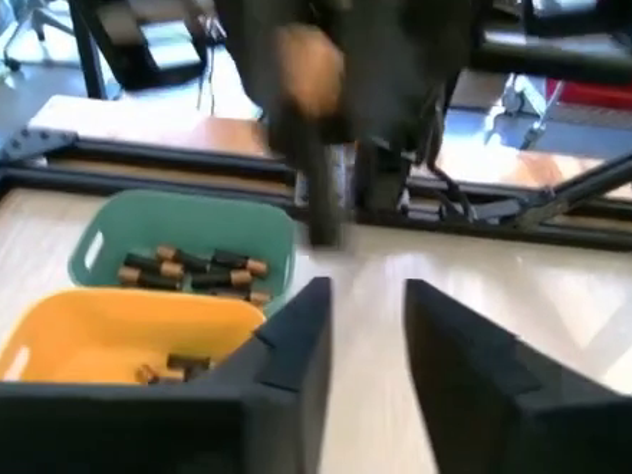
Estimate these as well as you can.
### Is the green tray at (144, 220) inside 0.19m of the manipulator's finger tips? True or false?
false

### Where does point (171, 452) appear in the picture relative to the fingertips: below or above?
below

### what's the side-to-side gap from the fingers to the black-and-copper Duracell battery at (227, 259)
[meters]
left by 0.084

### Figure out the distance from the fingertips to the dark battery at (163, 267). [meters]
0.304

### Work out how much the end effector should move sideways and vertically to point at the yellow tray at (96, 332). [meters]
left by 0.162; down by 0.129

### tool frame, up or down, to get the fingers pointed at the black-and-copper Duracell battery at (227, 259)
down

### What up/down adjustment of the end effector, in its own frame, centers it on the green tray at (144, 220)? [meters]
down by 0.078

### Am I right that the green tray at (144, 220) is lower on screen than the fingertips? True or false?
false

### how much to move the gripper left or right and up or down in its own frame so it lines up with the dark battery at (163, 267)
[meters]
left by 0.134; down by 0.112

